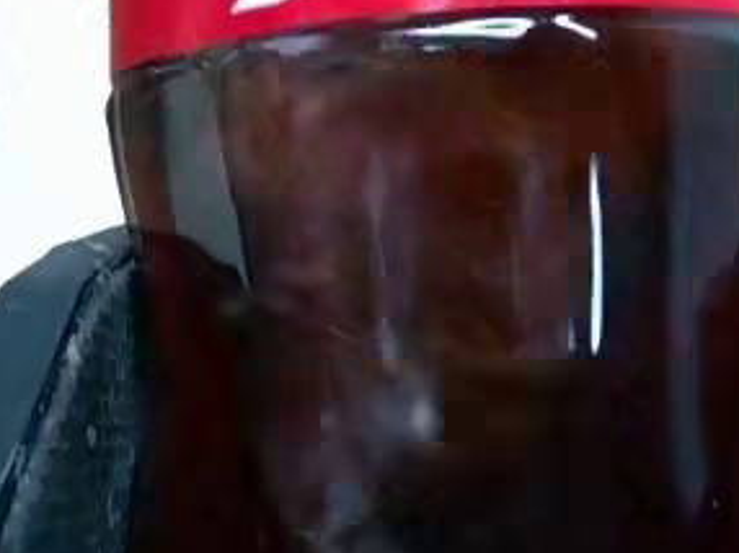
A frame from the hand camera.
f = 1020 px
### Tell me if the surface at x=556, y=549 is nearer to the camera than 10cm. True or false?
True.

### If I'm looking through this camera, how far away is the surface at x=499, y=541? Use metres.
Maybe 0.081m.

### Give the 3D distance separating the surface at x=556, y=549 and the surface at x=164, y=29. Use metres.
That's roughly 0.053m.

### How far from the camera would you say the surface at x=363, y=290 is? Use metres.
The depth is 0.081m.

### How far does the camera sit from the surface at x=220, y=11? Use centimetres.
Around 8.1cm.

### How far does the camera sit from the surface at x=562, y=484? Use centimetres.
Close to 8.1cm.

